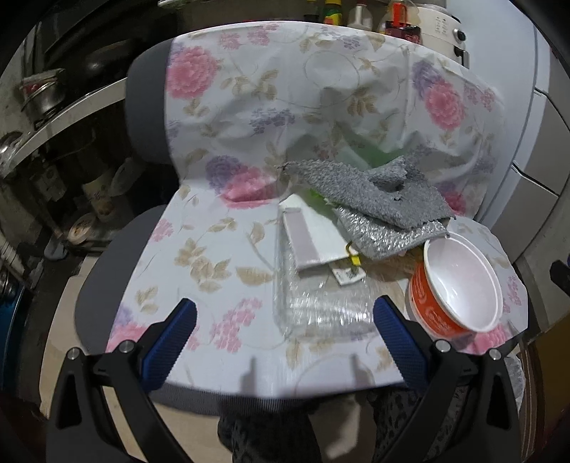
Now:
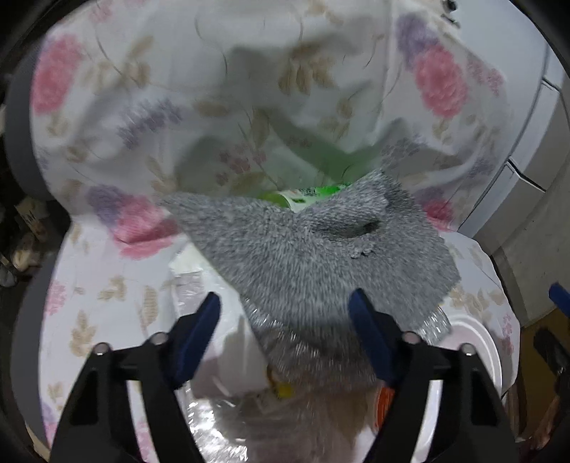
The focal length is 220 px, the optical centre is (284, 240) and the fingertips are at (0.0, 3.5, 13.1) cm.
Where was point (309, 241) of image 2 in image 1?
[367, 183]
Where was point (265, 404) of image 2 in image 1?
[341, 277]
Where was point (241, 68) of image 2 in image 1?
[328, 99]
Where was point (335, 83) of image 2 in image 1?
[377, 110]
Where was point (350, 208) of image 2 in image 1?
[386, 172]
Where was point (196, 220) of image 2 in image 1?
[312, 168]
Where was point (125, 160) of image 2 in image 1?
[251, 140]
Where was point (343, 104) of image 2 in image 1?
[382, 123]
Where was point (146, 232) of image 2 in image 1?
[252, 192]
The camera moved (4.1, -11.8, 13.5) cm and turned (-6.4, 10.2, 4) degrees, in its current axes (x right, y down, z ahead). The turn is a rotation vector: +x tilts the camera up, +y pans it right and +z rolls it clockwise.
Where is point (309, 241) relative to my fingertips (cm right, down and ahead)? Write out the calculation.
In image 1: (367, 183)
Lens distortion: too large to triangulate
Depth ≈ 15.2 cm
Right of the camera = (x − centre x) × depth / focal length = (309 − 284) × 15.2 / 220 = 1.7 cm
Down from the camera = (y − centre y) × depth / focal length = (241 − 240) × 15.2 / 220 = 0.1 cm
Offset = (right, down, depth) − fingertips = (1.7, 0.1, 15.2) − (0.0, 3.5, 13.1) = (1.7, -3.4, 2.1) cm
Between the fingers? no
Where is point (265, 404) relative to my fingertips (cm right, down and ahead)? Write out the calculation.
In image 1: (341, 277)
Lens distortion: too large to triangulate
Depth ≈ 14.8 cm
Right of the camera ≈ -1.6 cm
Down from the camera ≈ 13.8 cm
Offset = (right, down, depth) − fingertips = (-1.6, 13.8, 14.8) − (0.0, 3.5, 13.1) = (-1.6, 10.3, 1.7) cm
Between the fingers? no
